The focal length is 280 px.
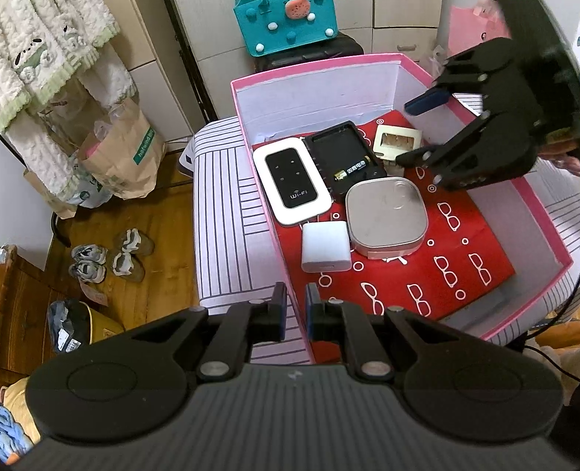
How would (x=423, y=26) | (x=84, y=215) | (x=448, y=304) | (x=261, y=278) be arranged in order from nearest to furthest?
(x=448, y=304) < (x=261, y=278) < (x=423, y=26) < (x=84, y=215)

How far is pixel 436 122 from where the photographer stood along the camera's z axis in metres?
0.253

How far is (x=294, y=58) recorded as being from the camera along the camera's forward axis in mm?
729

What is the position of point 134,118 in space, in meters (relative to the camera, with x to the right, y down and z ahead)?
(-0.616, -0.453, 0.887)

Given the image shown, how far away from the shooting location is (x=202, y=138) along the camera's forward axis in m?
0.370

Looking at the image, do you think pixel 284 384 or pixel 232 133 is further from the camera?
pixel 232 133

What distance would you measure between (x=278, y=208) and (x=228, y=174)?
99 millimetres

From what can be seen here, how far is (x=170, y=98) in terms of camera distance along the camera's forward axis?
1037mm

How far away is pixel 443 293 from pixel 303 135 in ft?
0.790

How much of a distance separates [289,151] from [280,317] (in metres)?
0.227

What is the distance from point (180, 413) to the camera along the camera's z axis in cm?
4.4

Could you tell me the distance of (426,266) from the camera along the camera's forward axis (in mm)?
226

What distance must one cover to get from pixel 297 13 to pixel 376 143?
2.073 ft

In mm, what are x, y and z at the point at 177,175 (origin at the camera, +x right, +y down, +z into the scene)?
(-548, -289, 1245)

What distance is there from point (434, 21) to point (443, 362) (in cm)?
136.5

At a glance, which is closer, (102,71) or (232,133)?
(232,133)

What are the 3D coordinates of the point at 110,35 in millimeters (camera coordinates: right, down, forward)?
(-614, -667, 590)

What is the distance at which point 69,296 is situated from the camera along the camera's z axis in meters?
0.770

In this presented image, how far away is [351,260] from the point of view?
246mm

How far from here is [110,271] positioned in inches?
41.43

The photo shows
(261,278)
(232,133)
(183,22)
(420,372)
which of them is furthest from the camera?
(183,22)

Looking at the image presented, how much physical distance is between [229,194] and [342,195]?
13.1 centimetres

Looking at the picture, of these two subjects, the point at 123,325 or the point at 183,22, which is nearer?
the point at 183,22
